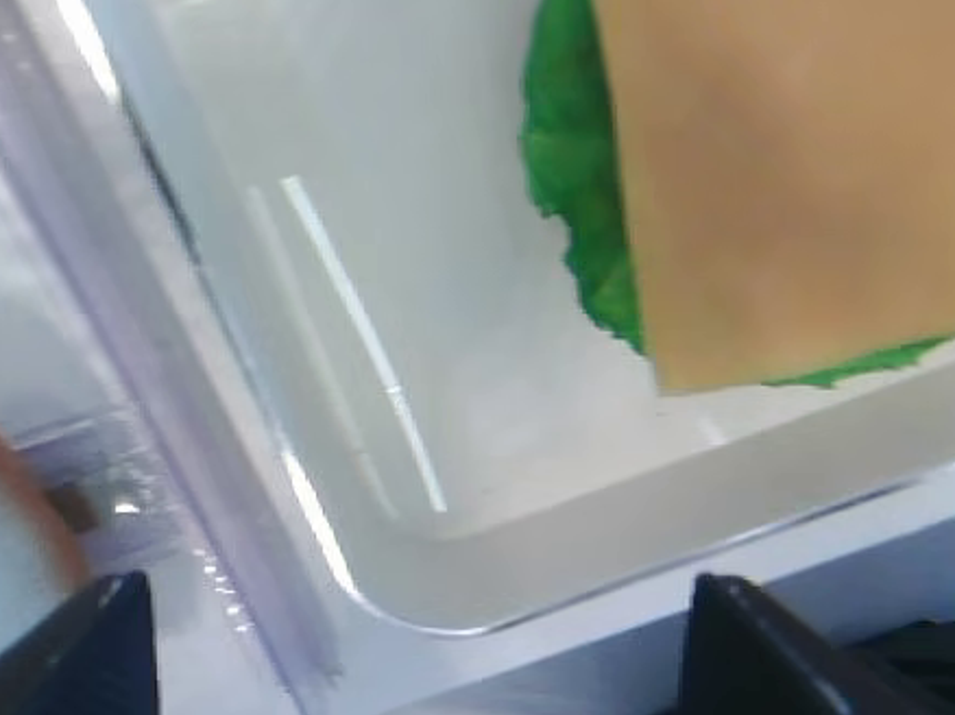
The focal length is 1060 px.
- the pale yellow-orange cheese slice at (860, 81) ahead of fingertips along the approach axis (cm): 7.9
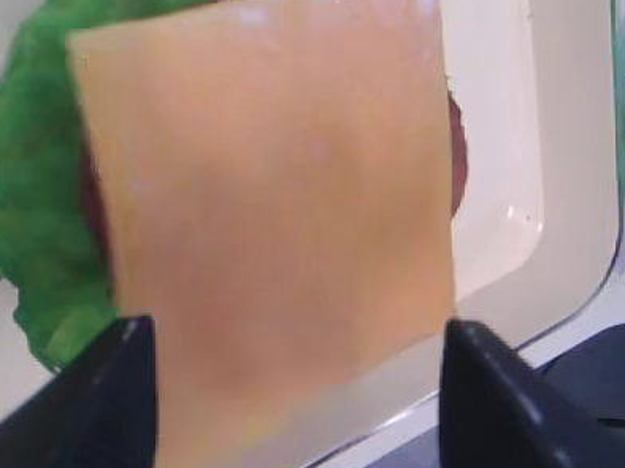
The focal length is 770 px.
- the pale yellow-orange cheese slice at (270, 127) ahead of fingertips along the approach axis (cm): 4.4
